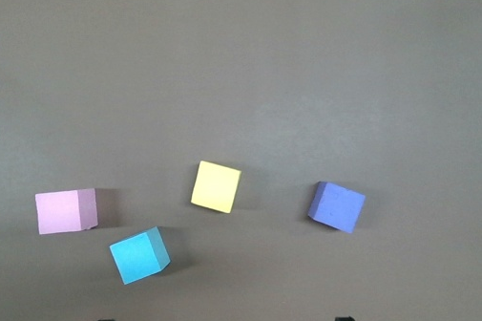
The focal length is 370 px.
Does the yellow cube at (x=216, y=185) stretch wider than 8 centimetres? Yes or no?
no

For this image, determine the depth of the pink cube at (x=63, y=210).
51.9 centimetres

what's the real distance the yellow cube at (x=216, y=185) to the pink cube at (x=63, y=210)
21.9 centimetres

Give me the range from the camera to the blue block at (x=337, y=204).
52.4 centimetres

